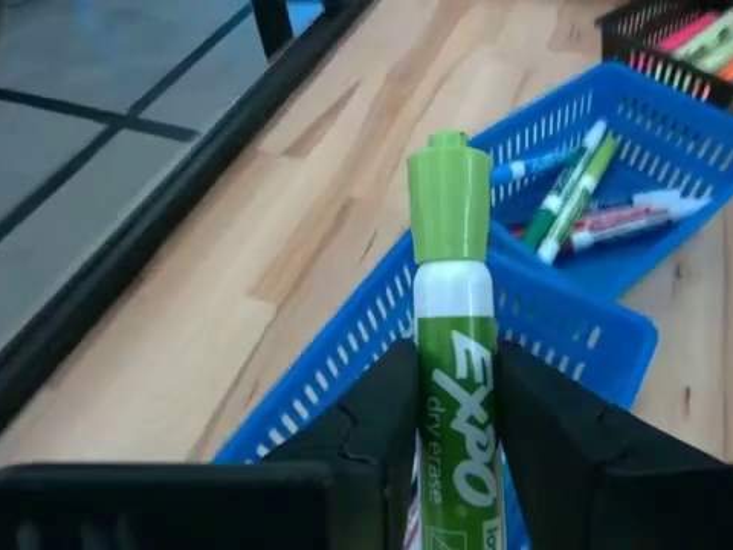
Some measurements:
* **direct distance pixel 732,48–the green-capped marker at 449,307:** 0.40 m
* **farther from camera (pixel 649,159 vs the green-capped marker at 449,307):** Pixel 649,159
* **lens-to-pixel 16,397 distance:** 0.27 m
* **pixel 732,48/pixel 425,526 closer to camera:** Pixel 425,526
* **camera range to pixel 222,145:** 0.36 m
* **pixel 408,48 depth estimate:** 0.44 m
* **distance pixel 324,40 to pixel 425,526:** 0.43 m
